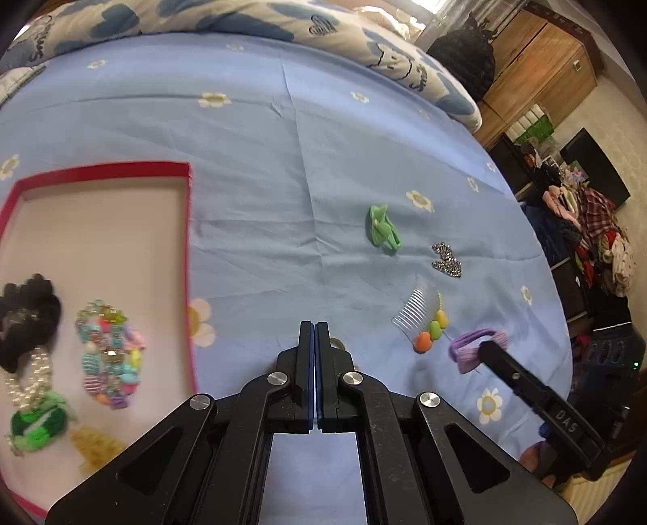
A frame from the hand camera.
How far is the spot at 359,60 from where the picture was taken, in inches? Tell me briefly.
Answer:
The scene depth at the spot at 359,60 is 21.9 inches.
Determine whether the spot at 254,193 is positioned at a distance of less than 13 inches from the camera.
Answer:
Yes
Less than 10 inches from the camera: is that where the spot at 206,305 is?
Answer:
Yes
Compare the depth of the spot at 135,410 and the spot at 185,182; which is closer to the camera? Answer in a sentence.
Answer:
Between the spot at 185,182 and the spot at 135,410, the nearer to the camera turns out to be the spot at 135,410.
